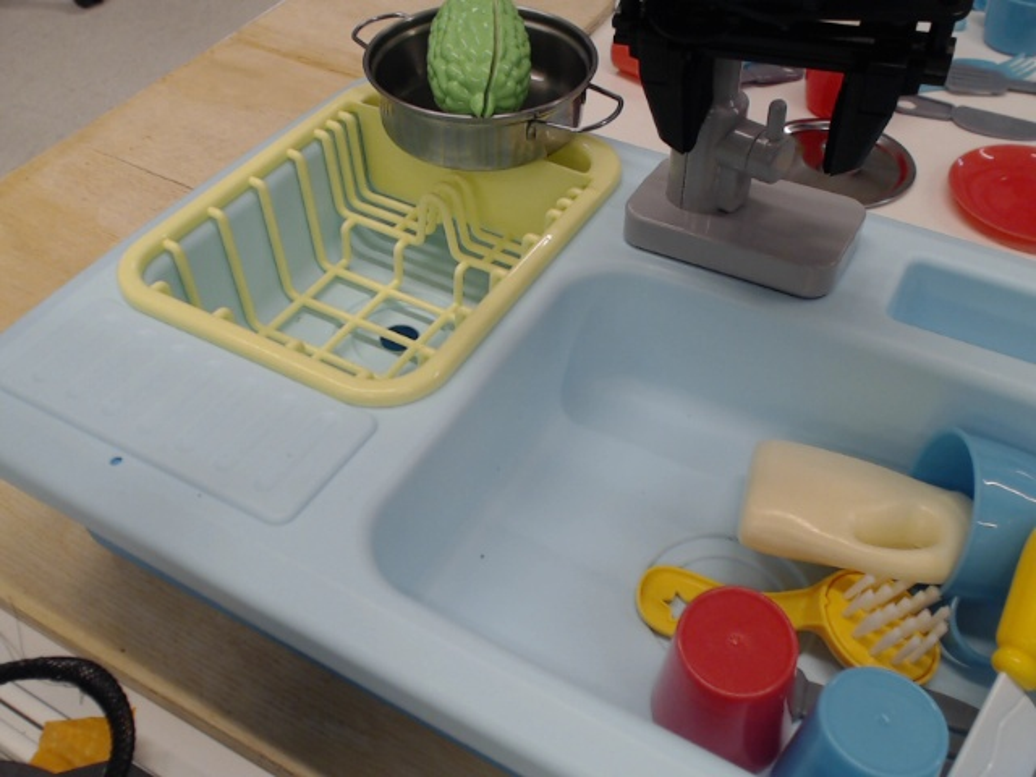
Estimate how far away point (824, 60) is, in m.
0.293
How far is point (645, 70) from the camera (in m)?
0.308
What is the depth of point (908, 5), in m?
0.266
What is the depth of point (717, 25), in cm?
29.9
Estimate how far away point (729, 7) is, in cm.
27.9
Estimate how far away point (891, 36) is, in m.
0.276
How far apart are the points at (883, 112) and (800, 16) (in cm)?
4.0
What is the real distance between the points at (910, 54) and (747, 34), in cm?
4.7
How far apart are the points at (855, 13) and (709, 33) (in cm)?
4.6
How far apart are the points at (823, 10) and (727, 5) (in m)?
0.026
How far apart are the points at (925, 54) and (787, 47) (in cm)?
3.8
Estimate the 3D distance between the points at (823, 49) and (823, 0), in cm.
2.2
